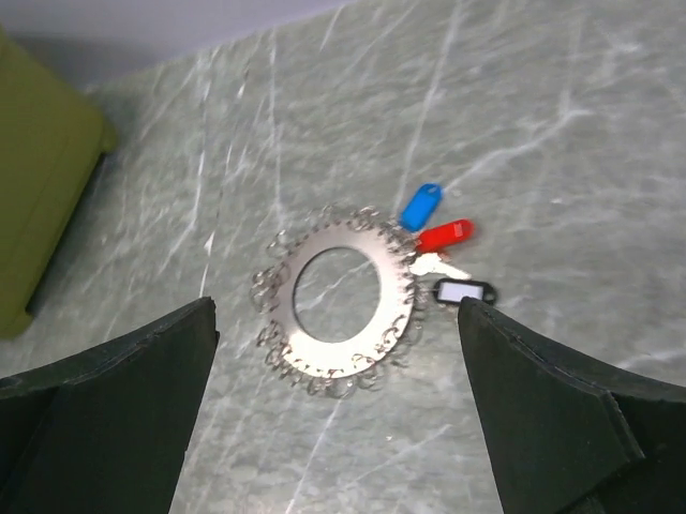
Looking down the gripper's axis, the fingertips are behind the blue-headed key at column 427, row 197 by 0.185 m.
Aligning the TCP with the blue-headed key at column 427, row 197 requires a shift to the right.
